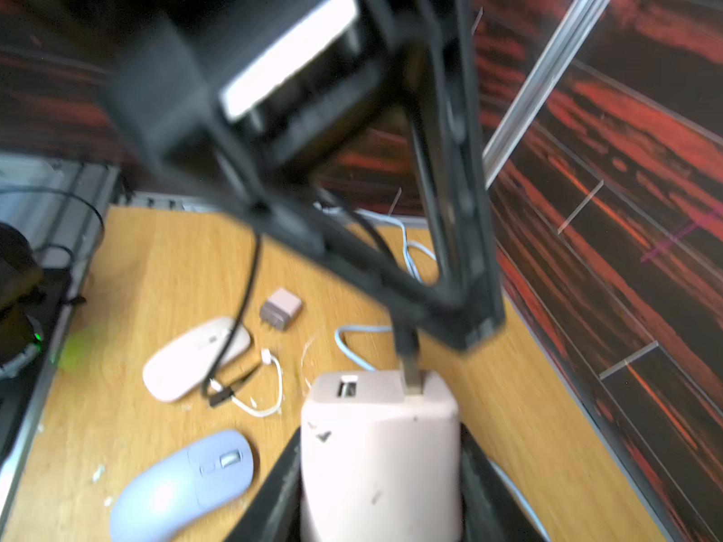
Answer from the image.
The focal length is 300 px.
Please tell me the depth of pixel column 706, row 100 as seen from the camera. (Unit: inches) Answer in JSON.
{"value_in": 15.2}

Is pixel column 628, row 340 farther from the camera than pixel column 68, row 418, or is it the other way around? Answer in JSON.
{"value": "pixel column 628, row 340"}

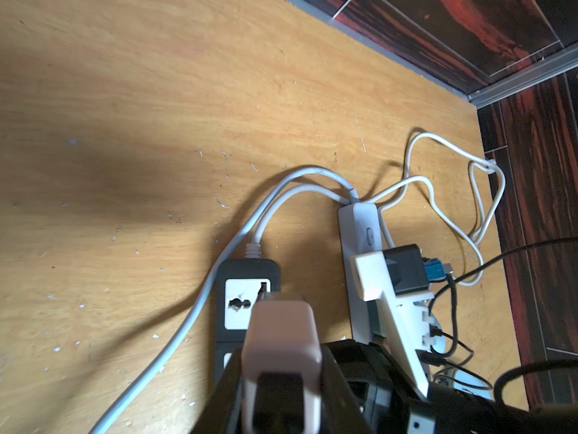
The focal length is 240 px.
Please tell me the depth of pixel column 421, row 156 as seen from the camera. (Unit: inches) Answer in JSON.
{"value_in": 17.7}

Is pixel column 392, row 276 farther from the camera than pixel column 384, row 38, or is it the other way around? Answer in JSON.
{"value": "pixel column 384, row 38"}

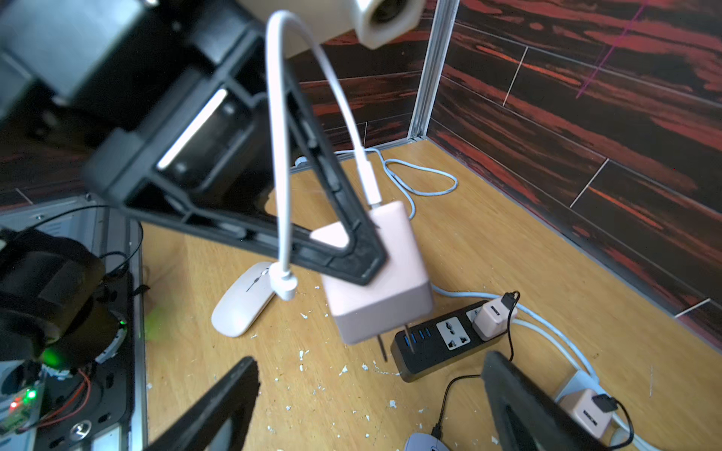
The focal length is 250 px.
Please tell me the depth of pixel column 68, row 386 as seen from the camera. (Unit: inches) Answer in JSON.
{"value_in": 10.6}

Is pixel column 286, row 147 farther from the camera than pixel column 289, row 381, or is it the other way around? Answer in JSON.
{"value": "pixel column 289, row 381"}

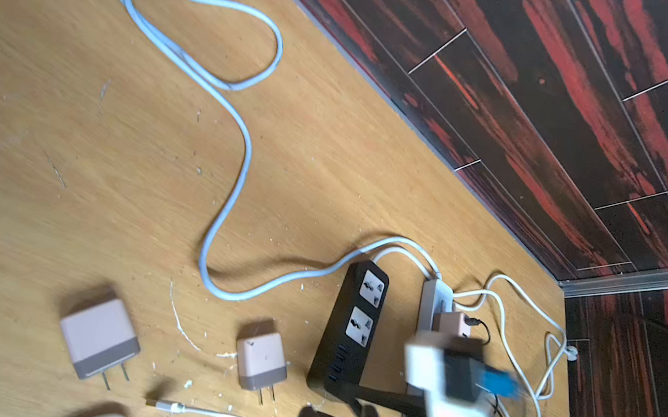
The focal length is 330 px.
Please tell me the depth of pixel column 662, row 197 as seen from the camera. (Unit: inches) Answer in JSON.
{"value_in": 23.6}

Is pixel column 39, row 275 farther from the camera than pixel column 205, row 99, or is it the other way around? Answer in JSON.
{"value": "pixel column 205, row 99"}

